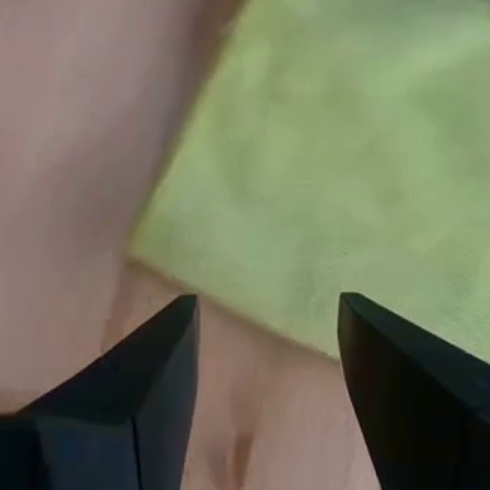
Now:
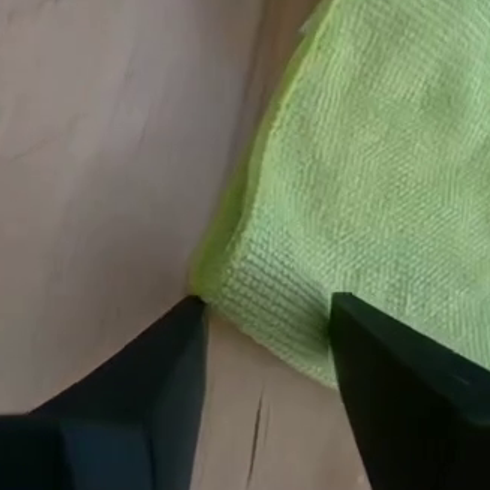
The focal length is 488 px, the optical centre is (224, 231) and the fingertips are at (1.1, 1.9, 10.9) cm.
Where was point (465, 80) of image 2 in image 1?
[357, 80]
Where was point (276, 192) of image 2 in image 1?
[202, 162]
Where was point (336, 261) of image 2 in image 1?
[253, 223]
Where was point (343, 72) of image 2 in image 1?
[260, 67]
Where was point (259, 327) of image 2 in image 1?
[186, 272]
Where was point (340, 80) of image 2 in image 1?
[258, 73]
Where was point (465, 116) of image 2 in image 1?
[360, 109]
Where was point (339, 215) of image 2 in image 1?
[256, 186]
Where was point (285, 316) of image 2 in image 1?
[211, 265]
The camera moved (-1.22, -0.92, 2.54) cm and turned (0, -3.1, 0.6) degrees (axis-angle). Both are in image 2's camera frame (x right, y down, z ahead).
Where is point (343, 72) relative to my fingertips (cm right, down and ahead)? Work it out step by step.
Match in image 1: (260, 67)
Lens distortion: small
Corrected for the turn = (260, 67) rotated by (0, 3.1, -0.6) degrees = (285, 66)
Parallax in x = 285 − 343 = -58 px
Pixels from centre = 285 − 224 = 61 px
Depth = (focal length × move right − pixels from centre × move ahead) / parallax = (488 × (-1.22) − 61 × 2.54) / (-58) = (-595.36 − 154.94) / (-58) = -750.3 / (-58) = 12.9 cm
Right of the camera = (x − centre x) × depth / focal length = (343 − 224) × 12.9 / 488 = 3.1 cm
Down from the camera = (y − centre y) × depth / focal length = (72 − 231) × 12.9 / 488 = -4.2 cm
From the fingertips = (right, down, depth) − fingertips = (3.1, -4.2, 12.9) − (1.1, 1.9, 10.9) = (2.0, -6.1, 2.0) cm
Between the fingers? no
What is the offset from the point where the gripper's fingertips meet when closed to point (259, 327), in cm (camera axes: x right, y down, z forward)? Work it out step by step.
Match in image 1: (186, 272)
Lens distortion: small
Corrected for the turn = (186, 272) rotated by (0, 3.1, -0.6) degrees = (213, 272)
Parallax in y = 272 − 327 = -55 px
Pixels from centre = 272 − 231 = 41 px
Depth = (focal length × move down − pixels from centre × move ahead) / parallax = (488 × (-0.92) − 41 × 2.54) / (-55) = (-448.96 − 104.14) / (-55) = -553.1 / (-55) = 10.1 cm
Right of the camera = (x − centre x) × depth / focal length = (259 − 224) × 10.1 / 488 = 0.7 cm
Down from the camera = (y − centre y) × depth / focal length = (327 − 231) × 10.1 / 488 = 2.0 cm
From the fingertips = (right, down, depth) − fingertips = (0.7, 2.0, 10.1) − (1.1, 1.9, 10.9) = (-0.4, 0.1, -0.8) cm
Between the fingers? yes
